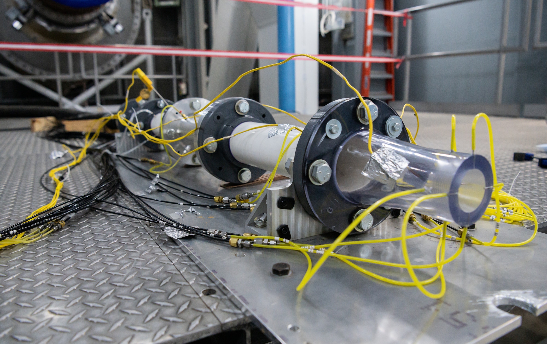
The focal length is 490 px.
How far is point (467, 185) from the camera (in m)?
0.537
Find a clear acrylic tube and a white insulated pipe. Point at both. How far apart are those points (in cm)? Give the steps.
Clear acrylic tube: at (413, 175), depth ~ 57.3 cm
White insulated pipe: at (263, 146), depth ~ 78.8 cm
Gap in the image plane ~ 18.7 cm
Depth gap = 78.8 - 57.3 = 21.5 cm
Distance = sqrt(gap in the image plane**2 + depth gap**2) = sqrt(18.7**2 + 21.5**2) = 28.5 cm
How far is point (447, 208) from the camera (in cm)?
53.4
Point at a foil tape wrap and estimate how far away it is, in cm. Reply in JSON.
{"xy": [385, 166], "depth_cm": 59.6}
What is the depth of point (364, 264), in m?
0.606
